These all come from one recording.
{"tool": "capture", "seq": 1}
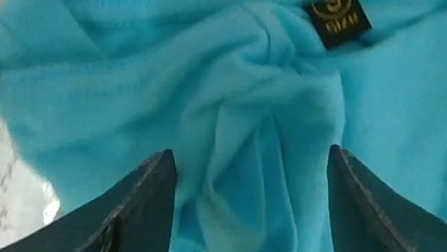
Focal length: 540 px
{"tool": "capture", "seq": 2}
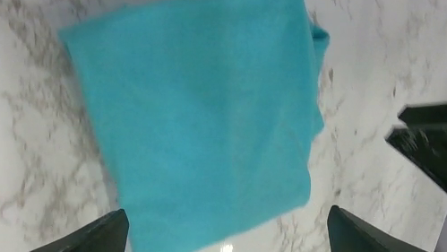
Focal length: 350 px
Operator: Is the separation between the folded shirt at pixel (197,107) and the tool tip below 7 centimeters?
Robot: No
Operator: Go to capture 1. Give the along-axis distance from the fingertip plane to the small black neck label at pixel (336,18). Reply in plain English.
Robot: The axial distance from the jaws to the small black neck label at pixel (336,18) is 4.7 centimeters.
